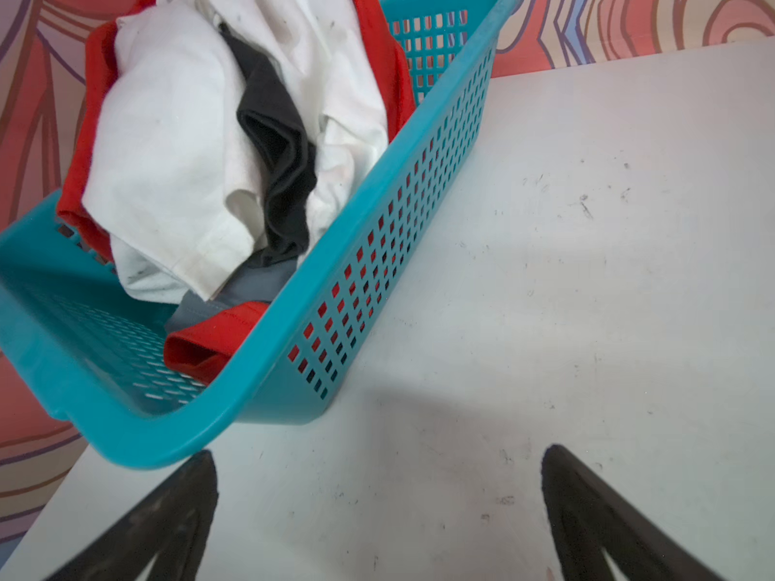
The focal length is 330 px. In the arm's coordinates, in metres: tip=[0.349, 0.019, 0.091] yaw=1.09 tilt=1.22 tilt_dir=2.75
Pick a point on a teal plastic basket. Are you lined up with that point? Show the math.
Teal plastic basket: at (24, 271)
Where the gripper would land, going straight down: (414, 523)
Offset right in the image ~ -0.237 m
Offset up in the image ~ 0.130 m
Image right, in the arm's axes = (cos(yaw), sin(yaw)) = (cos(1.09), sin(1.09)) = (0.462, 0.887)
Image up, in the arm's axes = (-sin(yaw), cos(yaw)) = (-0.887, 0.462)
Move = offset right * image right + offset up * image up = -0.237 * (0.462, 0.887) + 0.130 * (-0.887, 0.462) = (-0.225, -0.150) m
Target = tip + move = (0.349, 0.019) + (-0.225, -0.150) = (0.124, -0.131) m
Distance to move = sqrt((-0.225)**2 + (-0.150)**2) = 0.270 m
Lined up (within 0.02 m)? 0.270 >= 0.02, so no
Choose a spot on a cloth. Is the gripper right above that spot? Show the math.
Cloth: at (173, 190)
Where the gripper would land, going straight down: (414, 523)
Offset right in the image ~ -0.076 m
Offset up in the image ~ 0.098 m
Image right, in the arm's axes = (cos(yaw), sin(yaw)) = (cos(1.09), sin(1.09)) = (0.462, 0.887)
Image up, in the arm's axes = (-sin(yaw), cos(yaw)) = (-0.887, 0.462)
Move = offset right * image right + offset up * image up = -0.076 * (0.462, 0.887) + 0.098 * (-0.887, 0.462) = (-0.122, -0.022) m
Target = tip + move = (0.349, 0.019) + (-0.122, -0.022) = (0.227, -0.003) m
Distance to move = sqrt((-0.122)**2 + (-0.022)**2) = 0.124 m
Lined up (within 0.02 m)? 0.124 >= 0.02, so no
